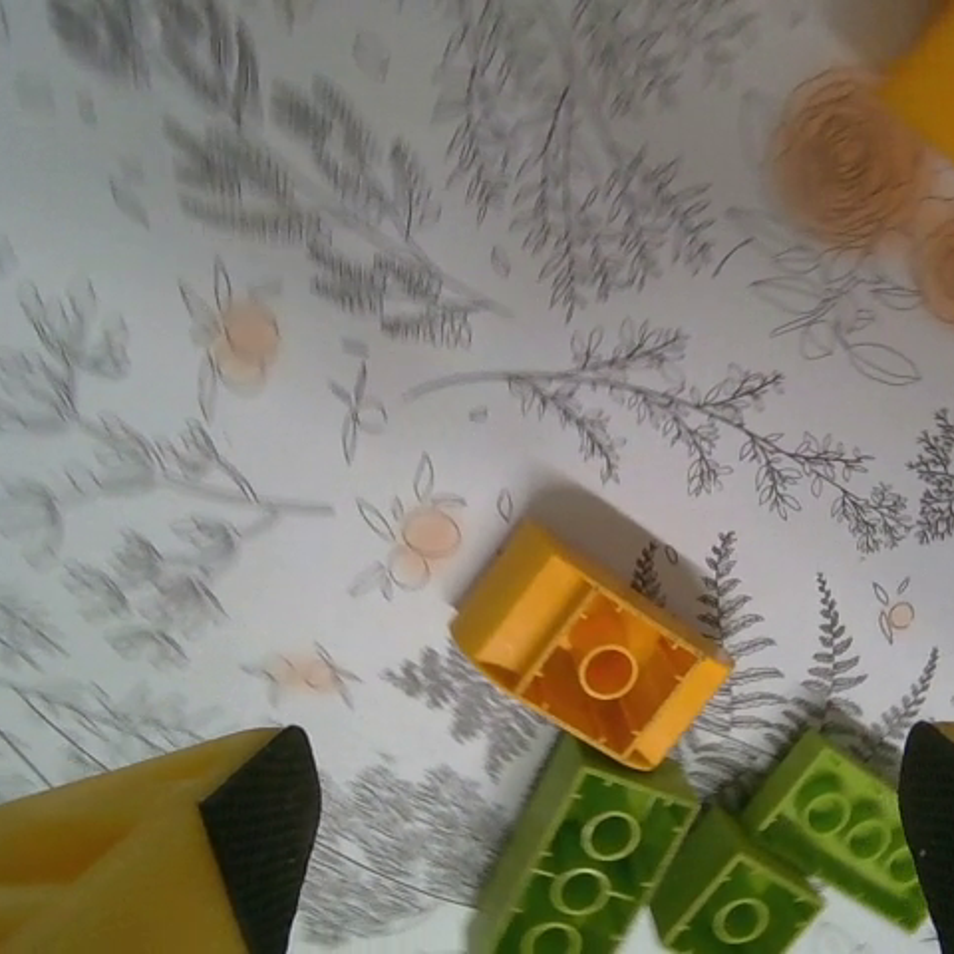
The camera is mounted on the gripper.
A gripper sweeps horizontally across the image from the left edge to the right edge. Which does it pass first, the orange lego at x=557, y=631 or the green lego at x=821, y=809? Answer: the orange lego
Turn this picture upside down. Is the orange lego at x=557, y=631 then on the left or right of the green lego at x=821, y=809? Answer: right
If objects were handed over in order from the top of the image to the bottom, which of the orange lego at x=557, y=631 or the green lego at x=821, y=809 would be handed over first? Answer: the orange lego
